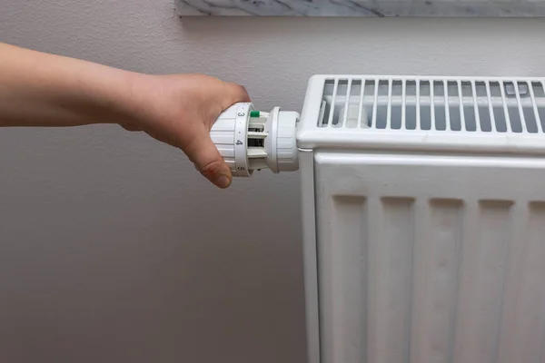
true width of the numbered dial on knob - 2.1 inches
